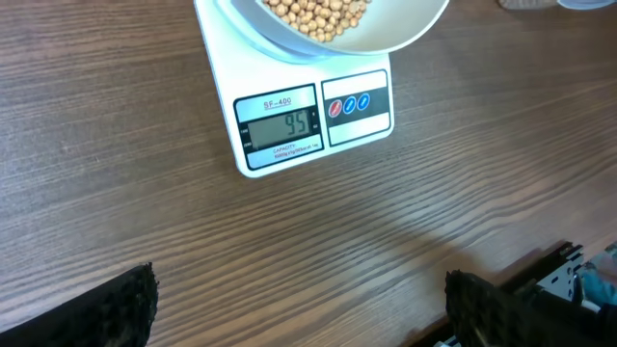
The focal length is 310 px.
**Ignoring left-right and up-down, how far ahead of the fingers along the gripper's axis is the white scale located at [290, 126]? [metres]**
Around 0.168 metres to go.

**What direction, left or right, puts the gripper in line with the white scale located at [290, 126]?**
Left.

